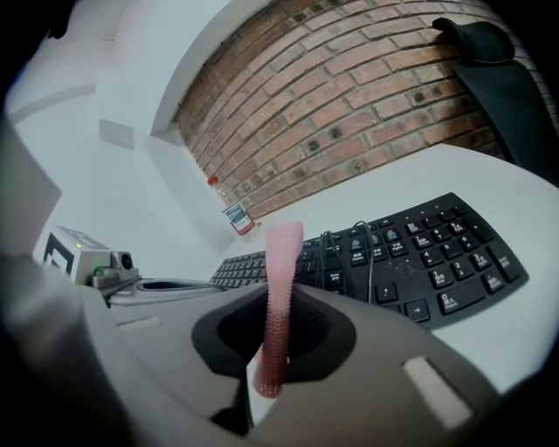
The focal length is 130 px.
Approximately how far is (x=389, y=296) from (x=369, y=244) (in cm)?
5.6

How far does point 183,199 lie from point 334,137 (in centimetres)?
65.2

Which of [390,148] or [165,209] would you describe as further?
[165,209]

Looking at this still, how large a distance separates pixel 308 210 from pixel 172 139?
0.766 meters

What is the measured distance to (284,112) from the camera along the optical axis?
353 millimetres

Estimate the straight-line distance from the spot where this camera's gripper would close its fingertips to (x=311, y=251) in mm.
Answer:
75

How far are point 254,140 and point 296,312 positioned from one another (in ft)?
1.695

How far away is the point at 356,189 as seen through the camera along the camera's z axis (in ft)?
0.990

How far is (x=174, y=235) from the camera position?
0.471 meters

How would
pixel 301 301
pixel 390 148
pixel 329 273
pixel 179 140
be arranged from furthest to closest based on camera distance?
pixel 179 140 → pixel 390 148 → pixel 329 273 → pixel 301 301

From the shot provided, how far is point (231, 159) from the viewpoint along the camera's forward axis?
1.681 ft

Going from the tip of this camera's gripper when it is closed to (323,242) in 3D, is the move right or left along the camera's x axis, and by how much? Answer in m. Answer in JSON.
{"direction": "right", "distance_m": 0.063}

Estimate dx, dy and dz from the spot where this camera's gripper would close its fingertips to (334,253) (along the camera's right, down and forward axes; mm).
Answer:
(67, -16, 32)

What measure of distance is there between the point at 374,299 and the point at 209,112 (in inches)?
28.64

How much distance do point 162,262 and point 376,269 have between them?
0.666 m

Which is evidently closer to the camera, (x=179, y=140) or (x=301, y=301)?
(x=301, y=301)

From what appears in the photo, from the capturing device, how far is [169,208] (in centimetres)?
47.1

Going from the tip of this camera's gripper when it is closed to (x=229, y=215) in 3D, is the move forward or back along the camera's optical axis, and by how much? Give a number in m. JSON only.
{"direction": "forward", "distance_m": 0.261}

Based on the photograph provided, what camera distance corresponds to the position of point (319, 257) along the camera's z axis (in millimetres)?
149

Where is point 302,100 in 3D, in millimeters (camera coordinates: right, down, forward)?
(68, -362, 317)

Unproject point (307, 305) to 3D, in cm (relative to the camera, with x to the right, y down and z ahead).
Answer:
(1.5, 4.9, 6.7)

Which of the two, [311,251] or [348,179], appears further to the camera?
[348,179]

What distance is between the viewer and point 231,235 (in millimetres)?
669

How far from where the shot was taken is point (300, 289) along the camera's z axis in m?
0.081

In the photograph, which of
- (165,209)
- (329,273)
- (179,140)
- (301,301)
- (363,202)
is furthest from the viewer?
(179,140)

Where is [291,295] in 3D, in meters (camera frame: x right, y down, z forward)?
(0.007, 0.050, 0.081)

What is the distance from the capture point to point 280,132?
15.45 inches
